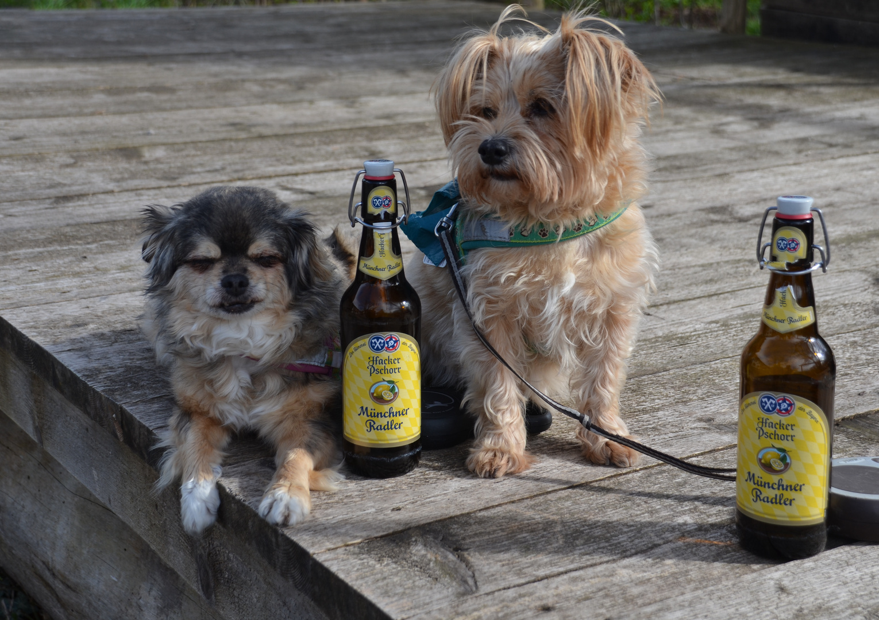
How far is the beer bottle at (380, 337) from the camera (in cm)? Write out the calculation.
Edges: (380, 159), (380, 477)
Physical span ~ 26.3 cm
Span in pixels = 477 - 159 = 318 px
Focal length ~ 1680 px
Depth = focal length * physical span / span in pixels = 1680 * 26.3 / 318 = 138.9 cm
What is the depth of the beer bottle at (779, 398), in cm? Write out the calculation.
Edges: (795, 195), (779, 558)
Physical span ~ 27.3 cm
Span in pixels = sqrt((795 - 779)**2 + (558 - 195)**2) = 363 px
Depth = focal length * physical span / span in pixels = 1680 * 27.3 / 363 = 126.3 cm
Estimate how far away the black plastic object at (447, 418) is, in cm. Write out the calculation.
Edges: (442, 386), (442, 448)
Physical span ~ 5.5 cm
Span in pixels = 448 - 386 = 62 px
Depth = focal length * physical span / span in pixels = 1680 * 5.5 / 62 = 149.0 cm
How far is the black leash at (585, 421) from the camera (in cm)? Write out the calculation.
Edges: (439, 219), (710, 478)
Physical span ~ 32.2 cm
Span in pixels = sqrt((710 - 439)**2 + (478 - 219)**2) = 375 px
Depth = focal length * physical span / span in pixels = 1680 * 32.2 / 375 = 144.3 cm
